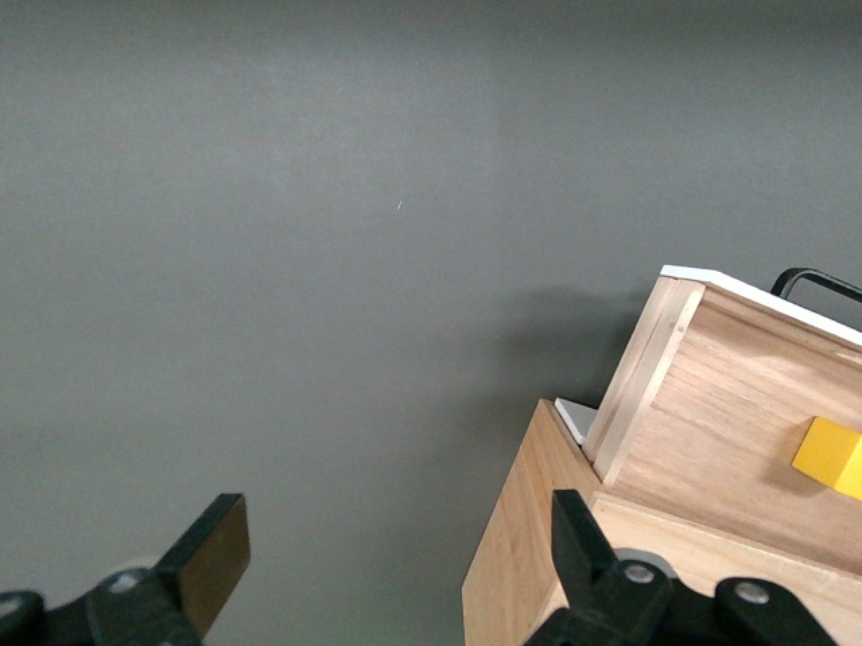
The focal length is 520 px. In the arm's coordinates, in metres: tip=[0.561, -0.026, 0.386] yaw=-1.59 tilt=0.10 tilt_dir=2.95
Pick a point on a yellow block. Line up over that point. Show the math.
Yellow block: pixel (830, 451)
Going straight down, the gripper lands at: (431, 317)
Gap right in the image ≈ 0.331 m
Gap up in the image ≈ -0.097 m
Image right, in the arm's axes = (cos(yaw), sin(yaw)) = (cos(-1.59), sin(-1.59)) = (-0.019, -1.000)
Image up, in the arm's axes = (-sin(yaw), cos(yaw)) = (1.000, -0.019)
Move = gap right × image right + gap up × image up = 0.331 × (-0.019, -1.000) + (-0.097) × (1.000, -0.019) = (-0.103, -0.329) m
Target = tip + move = (0.561, -0.026) + (-0.103, -0.329) = (0.458, -0.355) m
Distance to move = √((-0.103)² + (-0.329)²) = 0.345 m
Lined up before moving (within 0.02 m)? 0.345 ≥ 0.02, so no
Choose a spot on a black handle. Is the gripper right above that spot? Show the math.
Black handle: pixel (791, 276)
Going straight down, the gripper lands at: (431, 317)
Gap right in the image ≈ 0.283 m
Gap up in the image ≈ 0.050 m
Image right, in the arm's axes = (cos(yaw), sin(yaw)) = (cos(-1.59), sin(-1.59)) = (-0.019, -1.000)
Image up, in the arm's axes = (-sin(yaw), cos(yaw)) = (1.000, -0.019)
Move = gap right × image right + gap up × image up = 0.283 × (-0.019, -1.000) + 0.050 × (1.000, -0.019) = (0.045, -0.284) m
Target = tip + move = (0.561, -0.026) + (0.045, -0.284) = (0.606, -0.310) m
Distance to move = √(0.045² + (-0.284)²) = 0.288 m
Lined up (within 0.02 m)? 0.288 ≥ 0.02, so no
